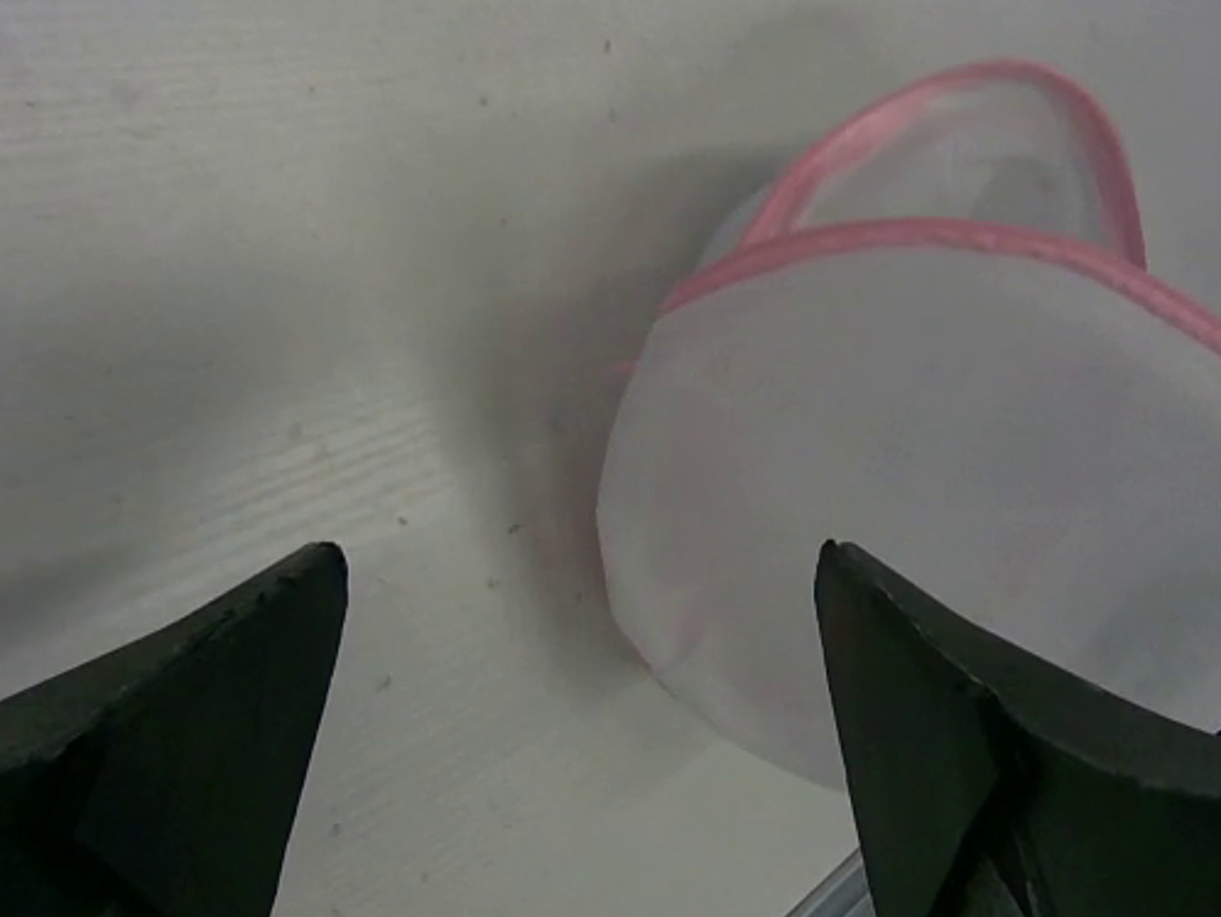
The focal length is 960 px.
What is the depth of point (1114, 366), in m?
0.186
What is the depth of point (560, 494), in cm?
26.6
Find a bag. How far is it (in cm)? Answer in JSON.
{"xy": [920, 361], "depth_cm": 19.9}
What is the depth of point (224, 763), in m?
0.100
